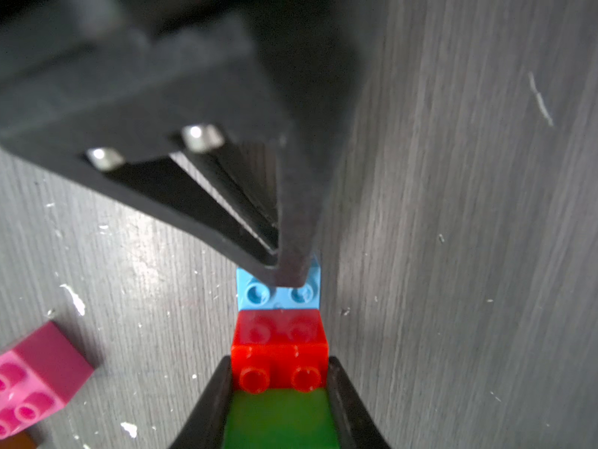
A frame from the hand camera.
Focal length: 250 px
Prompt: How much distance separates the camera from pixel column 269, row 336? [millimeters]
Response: 82

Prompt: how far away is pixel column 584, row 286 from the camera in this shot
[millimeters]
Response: 126

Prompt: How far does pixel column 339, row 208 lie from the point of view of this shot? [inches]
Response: 4.2

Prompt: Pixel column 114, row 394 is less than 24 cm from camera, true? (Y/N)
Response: Y

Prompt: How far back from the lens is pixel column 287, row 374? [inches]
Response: 3.1

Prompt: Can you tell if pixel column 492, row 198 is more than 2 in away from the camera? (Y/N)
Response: Y

